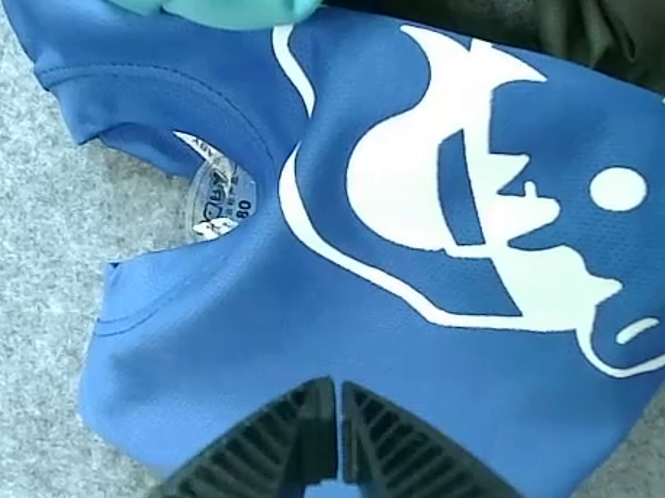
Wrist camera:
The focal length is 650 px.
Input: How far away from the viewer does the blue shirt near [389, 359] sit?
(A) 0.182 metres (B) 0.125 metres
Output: (A) 0.182 metres
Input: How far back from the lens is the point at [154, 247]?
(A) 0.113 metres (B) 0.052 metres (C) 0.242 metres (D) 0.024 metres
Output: (C) 0.242 metres
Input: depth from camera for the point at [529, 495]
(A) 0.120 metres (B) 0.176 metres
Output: (B) 0.176 metres
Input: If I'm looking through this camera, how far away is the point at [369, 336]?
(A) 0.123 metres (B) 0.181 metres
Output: (B) 0.181 metres
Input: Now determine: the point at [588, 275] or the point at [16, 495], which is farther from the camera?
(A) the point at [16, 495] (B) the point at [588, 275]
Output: (A) the point at [16, 495]
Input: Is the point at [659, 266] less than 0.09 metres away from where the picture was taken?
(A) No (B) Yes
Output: (A) No
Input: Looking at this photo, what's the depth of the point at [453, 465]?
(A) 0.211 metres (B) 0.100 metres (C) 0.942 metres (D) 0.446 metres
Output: (B) 0.100 metres
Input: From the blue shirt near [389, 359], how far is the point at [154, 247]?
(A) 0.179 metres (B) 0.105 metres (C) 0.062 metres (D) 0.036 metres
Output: (B) 0.105 metres
